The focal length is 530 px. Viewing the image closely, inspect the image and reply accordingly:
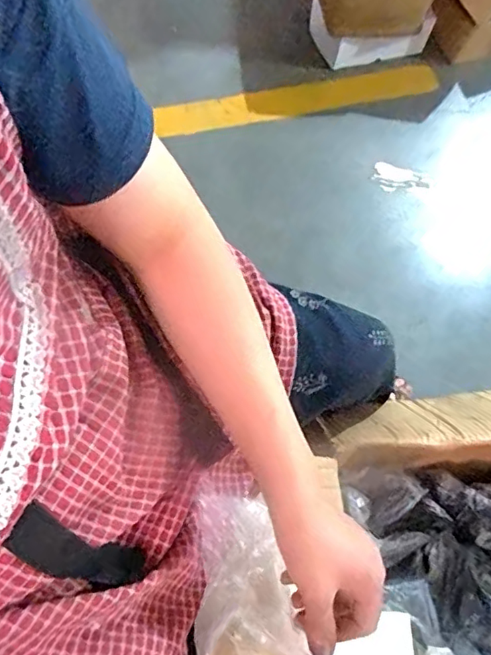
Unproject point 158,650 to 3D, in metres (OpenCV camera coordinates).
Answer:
(-0.067, 0.250, 0.386)

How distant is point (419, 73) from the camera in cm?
159.6

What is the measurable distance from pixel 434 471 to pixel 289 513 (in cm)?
44.8

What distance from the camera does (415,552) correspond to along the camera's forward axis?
708 millimetres

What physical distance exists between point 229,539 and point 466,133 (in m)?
1.482

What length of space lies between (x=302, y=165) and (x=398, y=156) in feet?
0.840

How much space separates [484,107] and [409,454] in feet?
3.973

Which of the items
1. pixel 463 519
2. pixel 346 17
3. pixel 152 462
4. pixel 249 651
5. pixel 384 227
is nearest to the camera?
pixel 152 462

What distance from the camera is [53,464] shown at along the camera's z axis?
27.8cm

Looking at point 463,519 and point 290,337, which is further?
point 463,519

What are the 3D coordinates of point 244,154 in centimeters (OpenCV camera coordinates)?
(-0.6, -49.4, 156.5)

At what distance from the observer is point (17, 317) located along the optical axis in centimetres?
27.9

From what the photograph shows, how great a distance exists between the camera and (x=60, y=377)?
30.8cm

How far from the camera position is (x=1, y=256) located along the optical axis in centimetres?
24.2

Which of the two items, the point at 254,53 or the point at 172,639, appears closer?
the point at 172,639

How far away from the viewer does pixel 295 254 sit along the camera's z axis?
1431mm

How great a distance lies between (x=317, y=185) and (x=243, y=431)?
1.191m

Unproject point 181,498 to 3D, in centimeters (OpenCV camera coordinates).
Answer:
(-5.3, 14.1, 42.1)

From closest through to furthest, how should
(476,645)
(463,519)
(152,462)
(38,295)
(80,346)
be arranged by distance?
(38,295) → (80,346) → (152,462) → (476,645) → (463,519)

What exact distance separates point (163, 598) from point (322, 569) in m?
0.140

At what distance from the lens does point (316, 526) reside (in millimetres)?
380

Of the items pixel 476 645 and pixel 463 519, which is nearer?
pixel 476 645

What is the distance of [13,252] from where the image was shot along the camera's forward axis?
0.247 m
